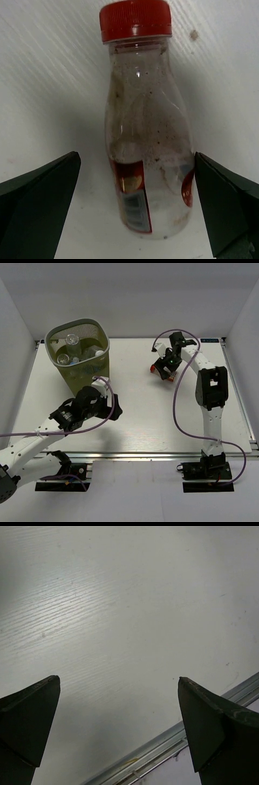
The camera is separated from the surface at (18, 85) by 16.4 cm.
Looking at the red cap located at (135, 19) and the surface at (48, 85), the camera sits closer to the red cap located at (135, 19).
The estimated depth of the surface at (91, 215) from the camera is 21.7 cm.
